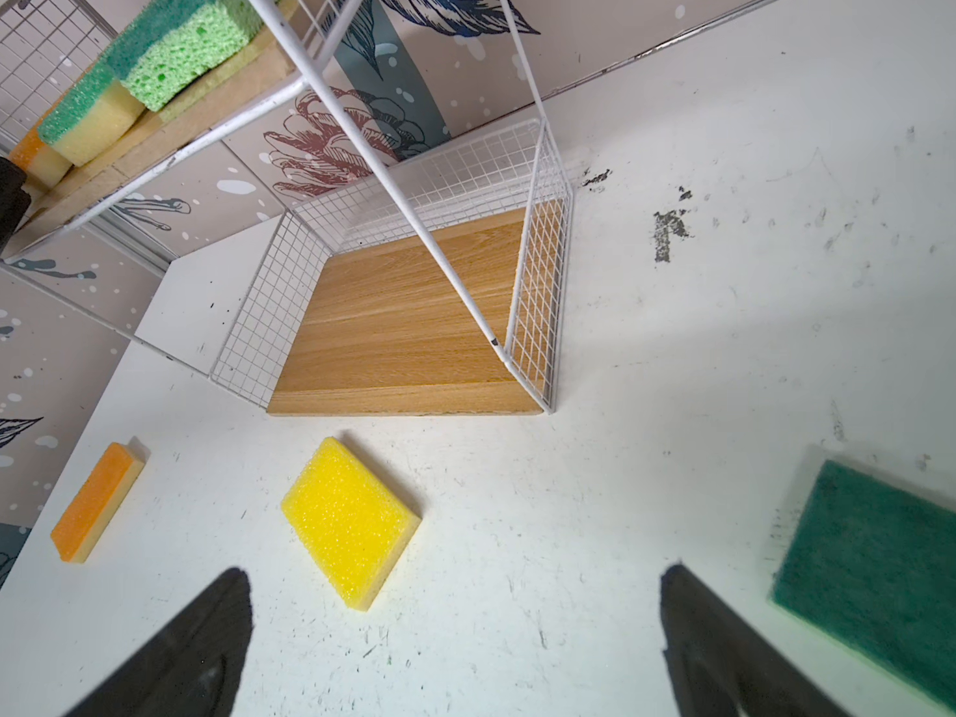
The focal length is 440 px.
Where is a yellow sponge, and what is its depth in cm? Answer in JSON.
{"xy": [354, 526], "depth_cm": 32.3}
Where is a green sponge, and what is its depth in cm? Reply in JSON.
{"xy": [944, 596], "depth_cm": 17.2}
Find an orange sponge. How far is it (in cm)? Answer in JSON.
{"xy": [86, 518], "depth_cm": 51.1}
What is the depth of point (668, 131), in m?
0.381
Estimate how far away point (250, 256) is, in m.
0.670
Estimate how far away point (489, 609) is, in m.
0.269
